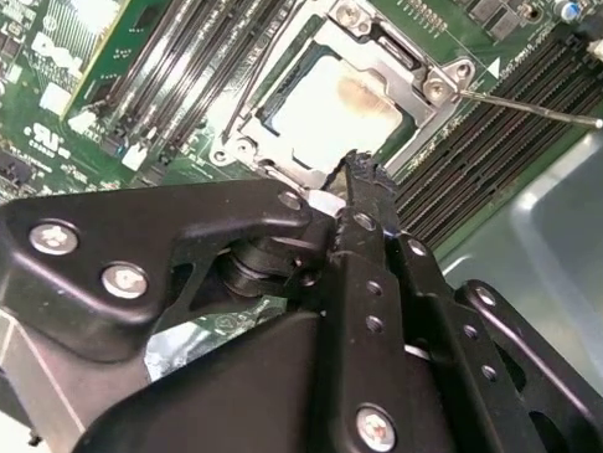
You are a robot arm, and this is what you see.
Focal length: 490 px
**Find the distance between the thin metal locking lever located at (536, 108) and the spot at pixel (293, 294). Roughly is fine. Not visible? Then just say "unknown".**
About 14 centimeters

